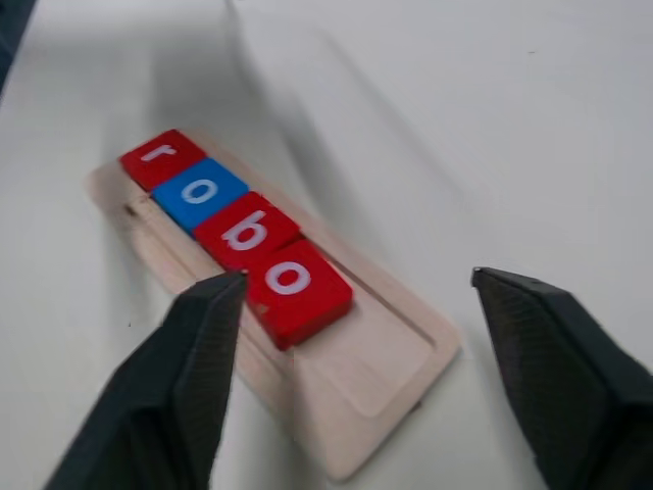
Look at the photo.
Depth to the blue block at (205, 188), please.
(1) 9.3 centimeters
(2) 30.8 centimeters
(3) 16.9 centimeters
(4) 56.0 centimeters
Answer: 3
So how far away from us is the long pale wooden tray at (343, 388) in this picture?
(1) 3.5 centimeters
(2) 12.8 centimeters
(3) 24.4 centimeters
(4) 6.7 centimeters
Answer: 2
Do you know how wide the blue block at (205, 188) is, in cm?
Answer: 3.0 centimeters
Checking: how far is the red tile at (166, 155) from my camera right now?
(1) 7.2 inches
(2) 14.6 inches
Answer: 1
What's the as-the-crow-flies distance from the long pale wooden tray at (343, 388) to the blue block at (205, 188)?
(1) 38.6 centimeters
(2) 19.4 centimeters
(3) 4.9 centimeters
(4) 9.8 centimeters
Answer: 4
